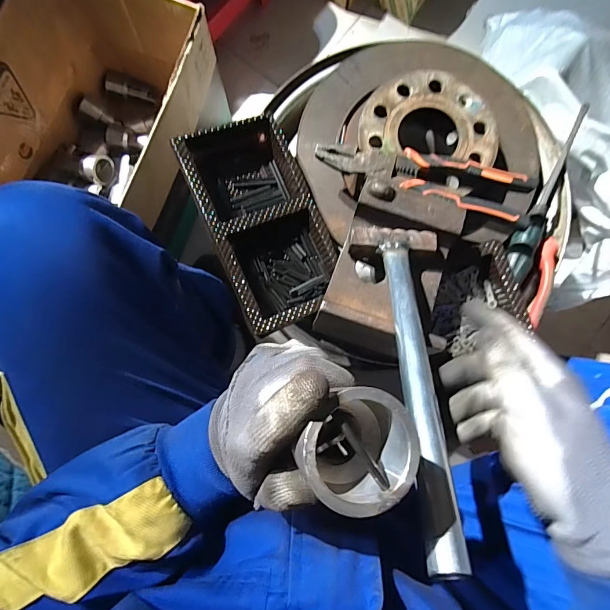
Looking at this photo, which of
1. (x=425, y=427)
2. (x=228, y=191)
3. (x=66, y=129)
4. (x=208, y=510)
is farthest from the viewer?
(x=66, y=129)

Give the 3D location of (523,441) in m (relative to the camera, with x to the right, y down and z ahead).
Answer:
(0.127, 0.079, 0.223)

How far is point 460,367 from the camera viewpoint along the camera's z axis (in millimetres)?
294

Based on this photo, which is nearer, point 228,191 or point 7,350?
point 7,350

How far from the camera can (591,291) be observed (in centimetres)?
64.2

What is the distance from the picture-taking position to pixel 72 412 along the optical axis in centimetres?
29.2

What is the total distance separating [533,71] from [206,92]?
50.7cm

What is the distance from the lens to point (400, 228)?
36.4cm

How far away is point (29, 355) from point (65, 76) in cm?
53.7

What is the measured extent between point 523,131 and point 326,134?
223 millimetres

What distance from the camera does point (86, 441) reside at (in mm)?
295

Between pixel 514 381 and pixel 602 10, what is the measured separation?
1060 millimetres

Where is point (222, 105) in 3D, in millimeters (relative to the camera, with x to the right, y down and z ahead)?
(-146, -353, 683)

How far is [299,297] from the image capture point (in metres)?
0.419

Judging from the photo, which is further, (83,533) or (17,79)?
(17,79)

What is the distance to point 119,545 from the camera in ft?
0.792

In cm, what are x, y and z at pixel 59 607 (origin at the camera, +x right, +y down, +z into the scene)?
(-15.2, 18.7, 23.9)

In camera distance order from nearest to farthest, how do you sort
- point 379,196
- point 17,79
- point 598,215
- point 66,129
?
1. point 379,196
2. point 17,79
3. point 598,215
4. point 66,129

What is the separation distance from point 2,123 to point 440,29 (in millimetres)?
821

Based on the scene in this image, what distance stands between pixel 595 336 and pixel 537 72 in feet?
1.674

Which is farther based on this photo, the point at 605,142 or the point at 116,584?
the point at 605,142

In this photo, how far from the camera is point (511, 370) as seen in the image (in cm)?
23.2

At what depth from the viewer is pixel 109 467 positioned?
25.6 centimetres
